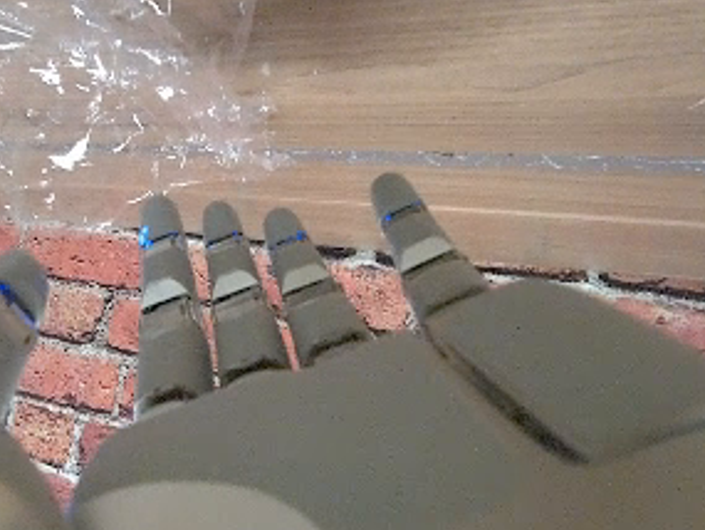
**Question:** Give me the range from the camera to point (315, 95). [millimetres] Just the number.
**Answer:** 252

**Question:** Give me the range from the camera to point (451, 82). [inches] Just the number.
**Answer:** 9.4

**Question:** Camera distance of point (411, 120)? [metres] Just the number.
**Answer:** 0.276

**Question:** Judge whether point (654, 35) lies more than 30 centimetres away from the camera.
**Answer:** no

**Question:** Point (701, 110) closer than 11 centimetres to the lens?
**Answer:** no

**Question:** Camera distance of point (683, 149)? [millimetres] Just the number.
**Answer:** 295

